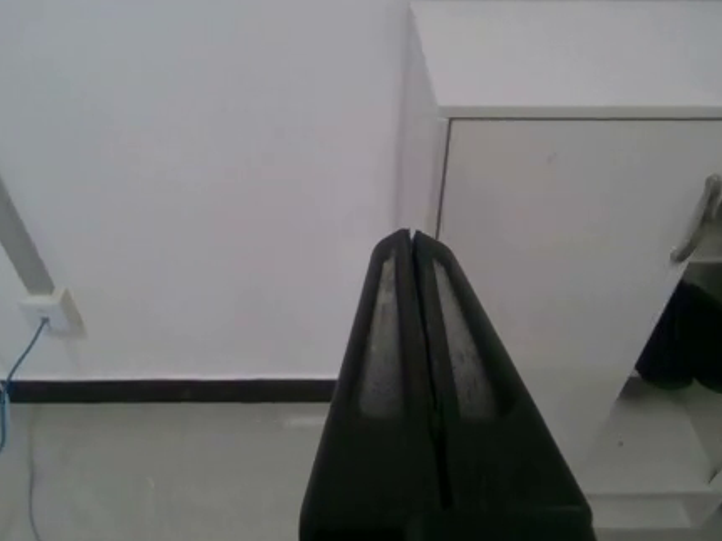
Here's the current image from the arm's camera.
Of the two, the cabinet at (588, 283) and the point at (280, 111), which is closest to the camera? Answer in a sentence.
Between the cabinet at (588, 283) and the point at (280, 111), the lens is nearest to the cabinet at (588, 283).

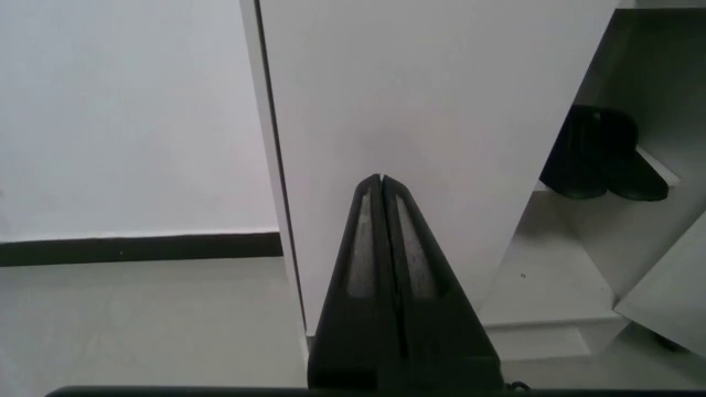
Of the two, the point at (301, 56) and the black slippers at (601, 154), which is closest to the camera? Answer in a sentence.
Between the point at (301, 56) and the black slippers at (601, 154), the lens is nearest to the point at (301, 56).

